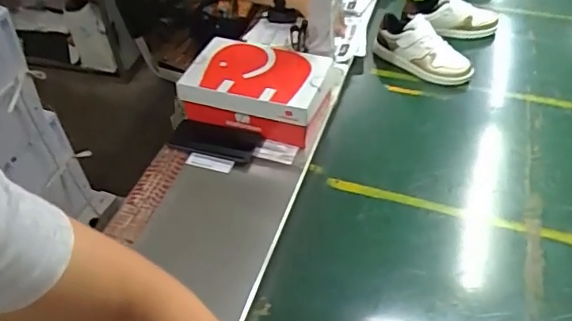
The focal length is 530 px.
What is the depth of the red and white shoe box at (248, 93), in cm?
99.0
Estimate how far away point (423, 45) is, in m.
1.054
